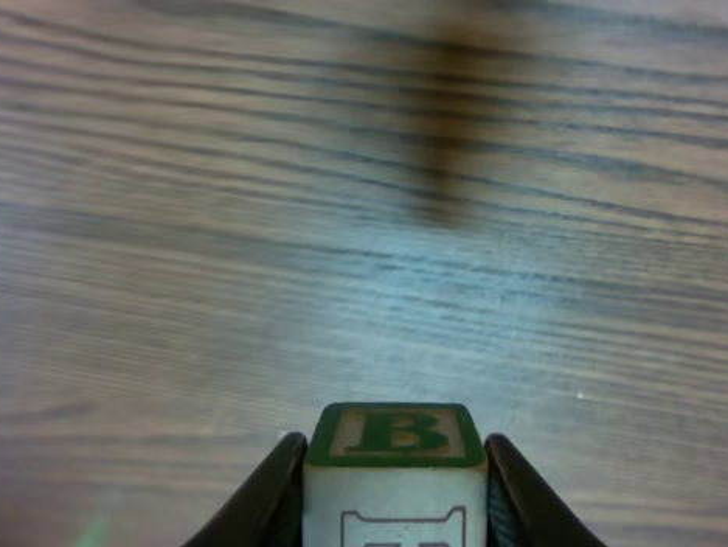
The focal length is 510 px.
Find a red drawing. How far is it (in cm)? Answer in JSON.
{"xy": [370, 533], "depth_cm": 7.9}
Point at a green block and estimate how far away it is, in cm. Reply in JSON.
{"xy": [373, 434], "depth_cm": 8.9}
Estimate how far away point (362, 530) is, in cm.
7.9
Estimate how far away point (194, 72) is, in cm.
12.2
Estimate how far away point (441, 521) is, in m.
0.078
